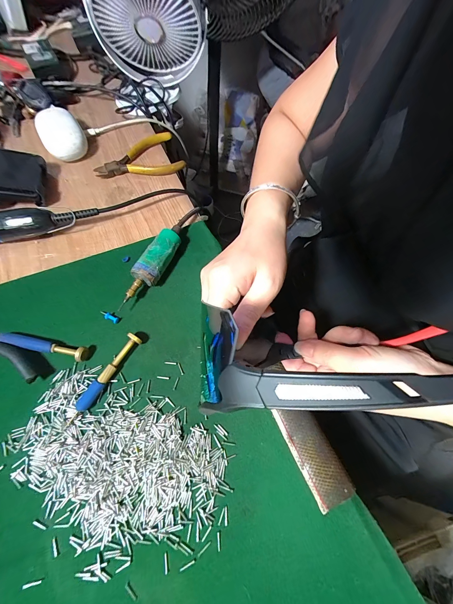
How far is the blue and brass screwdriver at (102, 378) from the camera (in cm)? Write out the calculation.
Edge pixels: (137, 335), (69, 423)
True size parallel to the image plane ~ 10.5 cm
Size in pixels = sqrt((137 - 69)**2 + (423 - 335)**2) = 111 px
Focal length ~ 250 px
Depth = focal length * true size / size in pixels = 250 * 10.5 / 111 = 23.6 cm
